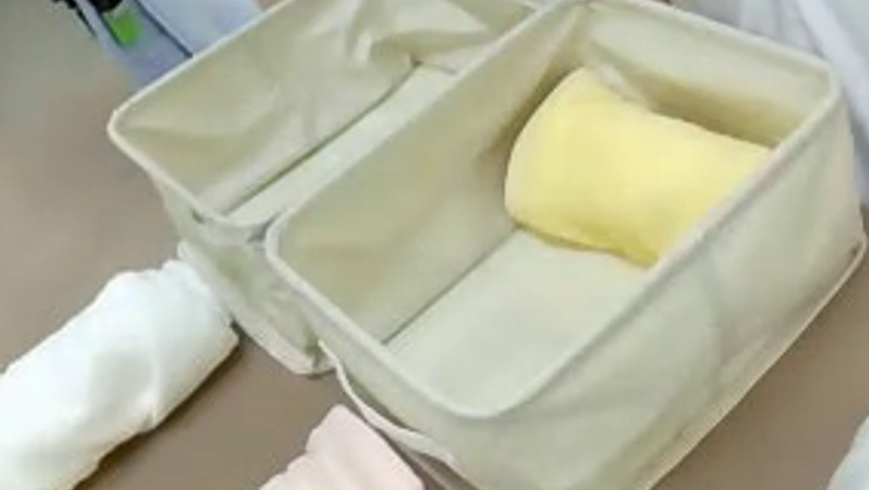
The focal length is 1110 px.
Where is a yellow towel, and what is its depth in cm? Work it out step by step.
Position in the image: (616, 176)
Opposite edges: (598, 249), (656, 114)
Apparent size = sqrt((656 - 598)^2 + (249 - 114)^2) = 147 px
Real size ≈ 9.1 cm
Distance = focal length * real size / apparent size = 1110 * 9.1 / 147 = 68.7 cm
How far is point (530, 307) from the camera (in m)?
0.696
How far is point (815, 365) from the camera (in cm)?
58.2
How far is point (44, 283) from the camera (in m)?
0.936
